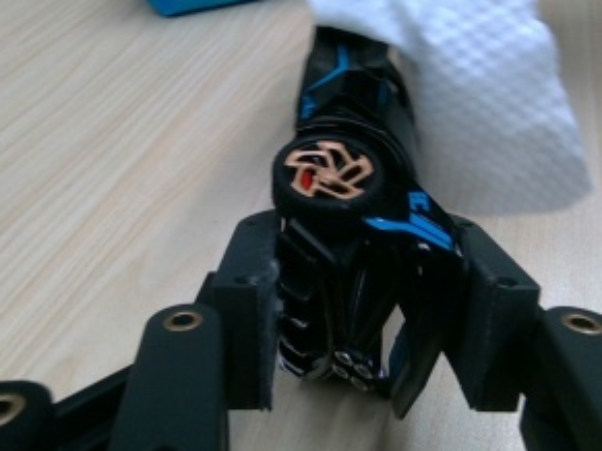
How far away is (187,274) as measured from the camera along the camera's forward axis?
156 mm

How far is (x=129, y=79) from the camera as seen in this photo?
23.8cm

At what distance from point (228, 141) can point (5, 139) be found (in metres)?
0.107

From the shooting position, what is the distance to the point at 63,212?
0.179m

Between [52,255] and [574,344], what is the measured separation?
16.6cm

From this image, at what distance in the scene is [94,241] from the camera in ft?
0.554

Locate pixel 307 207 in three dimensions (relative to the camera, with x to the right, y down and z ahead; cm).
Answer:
(0.1, -0.3, 8.0)

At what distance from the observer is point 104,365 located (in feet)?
0.451

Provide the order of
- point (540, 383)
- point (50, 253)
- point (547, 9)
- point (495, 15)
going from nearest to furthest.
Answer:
point (540, 383) < point (495, 15) < point (50, 253) < point (547, 9)

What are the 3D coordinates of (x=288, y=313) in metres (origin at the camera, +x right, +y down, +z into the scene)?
(-0.002, 0.017, 0.087)

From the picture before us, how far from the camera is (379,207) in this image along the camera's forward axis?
0.265 ft

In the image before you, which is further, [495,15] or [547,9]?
[547,9]

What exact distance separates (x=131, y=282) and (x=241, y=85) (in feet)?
0.387

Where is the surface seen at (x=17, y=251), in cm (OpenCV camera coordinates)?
(-10.5, 1.0, 16.8)

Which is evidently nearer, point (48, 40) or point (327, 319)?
point (327, 319)

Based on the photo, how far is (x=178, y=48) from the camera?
0.255m

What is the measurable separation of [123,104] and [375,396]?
0.598 ft

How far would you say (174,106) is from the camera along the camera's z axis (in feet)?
0.719

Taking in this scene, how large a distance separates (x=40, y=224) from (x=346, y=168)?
144 mm

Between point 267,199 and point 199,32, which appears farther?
point 199,32

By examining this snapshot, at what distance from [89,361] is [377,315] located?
0.099m

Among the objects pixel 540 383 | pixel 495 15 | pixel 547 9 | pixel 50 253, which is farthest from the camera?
pixel 547 9

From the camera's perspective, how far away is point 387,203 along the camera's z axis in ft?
0.269
